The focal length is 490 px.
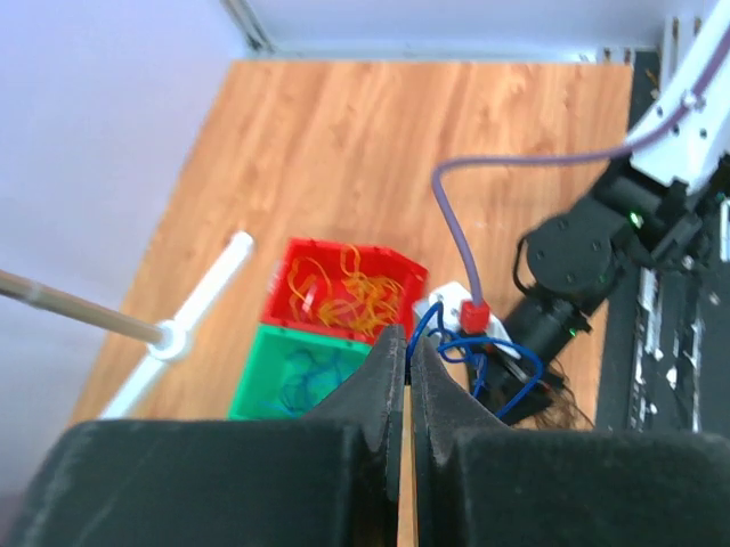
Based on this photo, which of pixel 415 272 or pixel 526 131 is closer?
pixel 415 272

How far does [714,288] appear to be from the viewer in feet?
1.767

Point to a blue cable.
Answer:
(504, 343)

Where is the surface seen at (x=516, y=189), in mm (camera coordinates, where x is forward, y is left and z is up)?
(672, -211, 117)

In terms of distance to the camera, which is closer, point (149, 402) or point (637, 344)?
point (637, 344)

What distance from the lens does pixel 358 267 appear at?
2.145 ft

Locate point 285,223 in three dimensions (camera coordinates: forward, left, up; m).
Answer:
(0.771, 0.119, 0.076)

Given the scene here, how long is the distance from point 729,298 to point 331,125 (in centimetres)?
62.1

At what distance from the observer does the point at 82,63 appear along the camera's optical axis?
2.283 ft

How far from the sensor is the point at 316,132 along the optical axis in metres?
0.826

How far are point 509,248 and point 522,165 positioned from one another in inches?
5.18

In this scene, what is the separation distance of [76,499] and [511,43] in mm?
938

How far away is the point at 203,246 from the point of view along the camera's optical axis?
0.801 metres

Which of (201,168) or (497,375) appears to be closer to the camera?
(497,375)

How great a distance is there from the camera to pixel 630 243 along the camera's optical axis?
1.193 ft

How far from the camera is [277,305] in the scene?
63.4cm

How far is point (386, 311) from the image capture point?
0.656m

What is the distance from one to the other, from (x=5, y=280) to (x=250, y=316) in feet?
1.002
